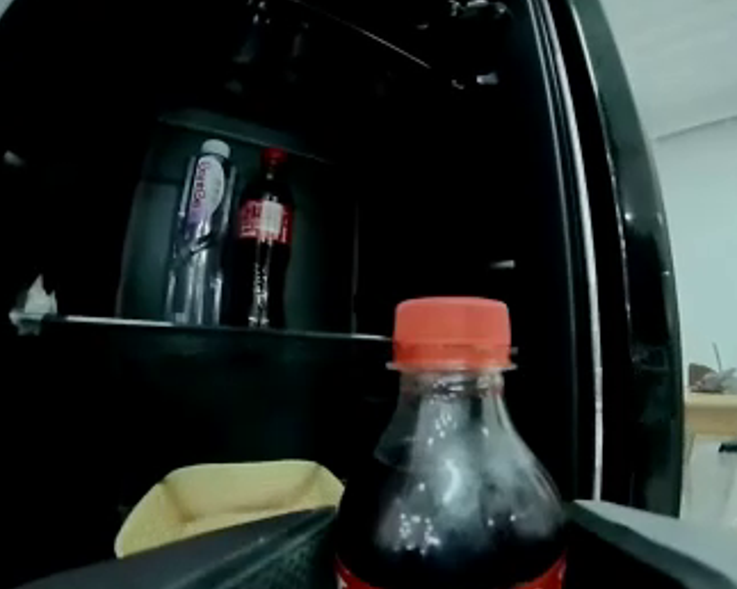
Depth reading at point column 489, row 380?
approx. 71 millimeters
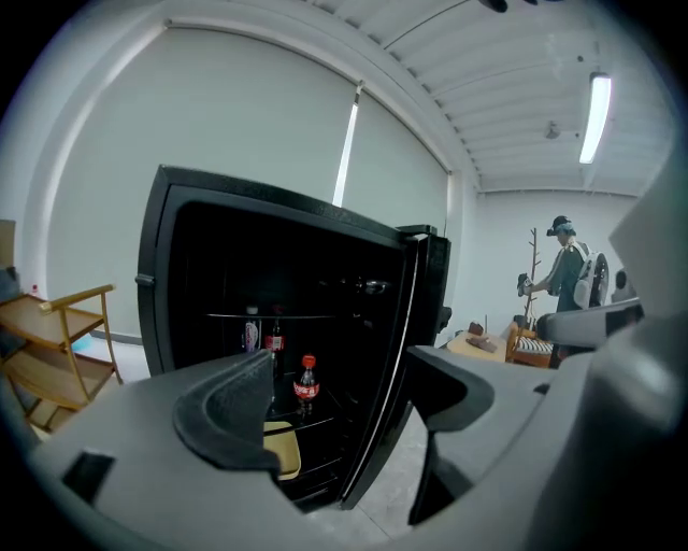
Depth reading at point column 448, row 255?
approx. 246 millimeters
